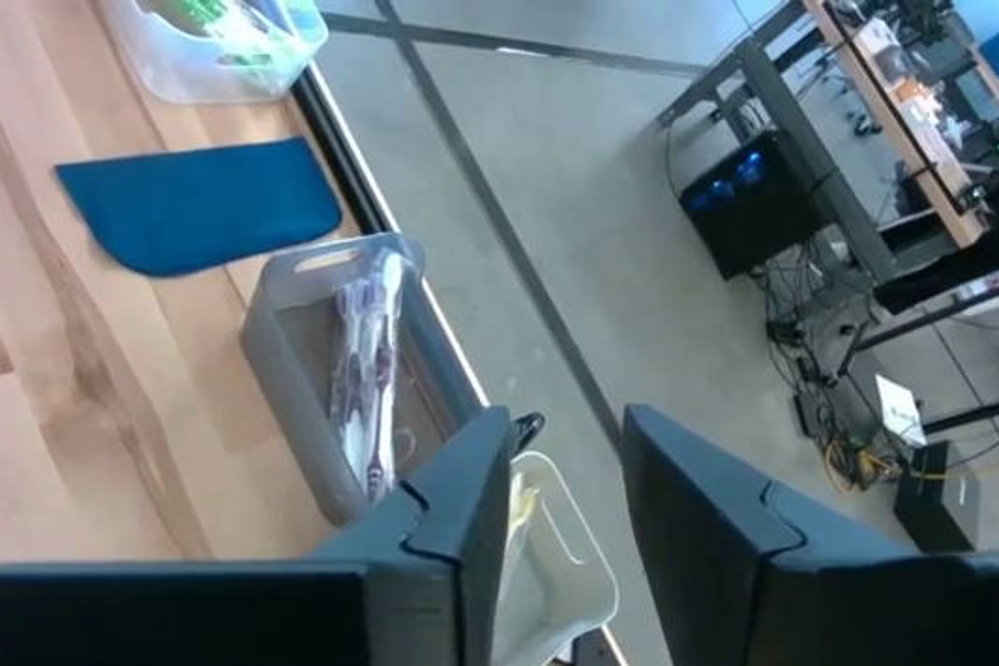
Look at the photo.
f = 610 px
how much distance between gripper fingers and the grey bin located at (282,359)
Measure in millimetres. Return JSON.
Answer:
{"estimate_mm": 355}
